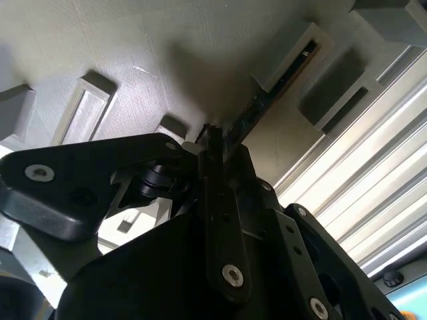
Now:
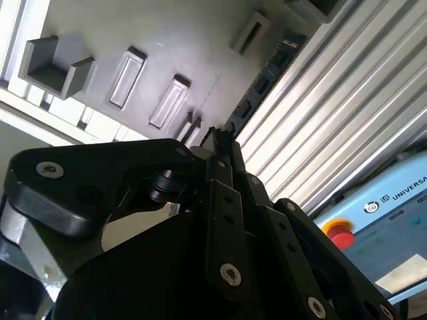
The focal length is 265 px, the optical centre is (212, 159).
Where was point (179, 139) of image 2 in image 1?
hidden
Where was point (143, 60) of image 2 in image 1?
[109, 94]
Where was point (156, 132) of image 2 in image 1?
hidden
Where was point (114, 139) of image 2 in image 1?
hidden
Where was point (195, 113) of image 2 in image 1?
hidden
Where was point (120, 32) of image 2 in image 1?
[70, 45]
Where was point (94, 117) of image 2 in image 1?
hidden
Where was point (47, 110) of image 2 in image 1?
out of view
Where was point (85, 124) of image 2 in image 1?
hidden
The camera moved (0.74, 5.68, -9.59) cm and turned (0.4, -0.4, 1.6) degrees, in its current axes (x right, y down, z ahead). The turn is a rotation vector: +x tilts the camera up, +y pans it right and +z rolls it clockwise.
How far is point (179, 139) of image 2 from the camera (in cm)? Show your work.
In image 1: hidden, so can't triangulate
Estimated depth ≈ 27.2 cm
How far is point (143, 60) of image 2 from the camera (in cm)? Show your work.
In image 1: (109, 94)
Lens distortion: small
Corrected for the turn = (109, 94) rotated by (-0.4, 0.4, -1.6) degrees = (110, 99)
Disparity in y = 99 - 60 = 39 px
Pixels from centre = 99 - 159 = -60 px
Depth = (focal length × move down - pixels from centre × move ahead) / disparity = (265 × 5.68 - (-60) × (-9.59)) / 39 = (1505.2 - 575.4) / 39 = 929.8 / 39 = 23.8 cm
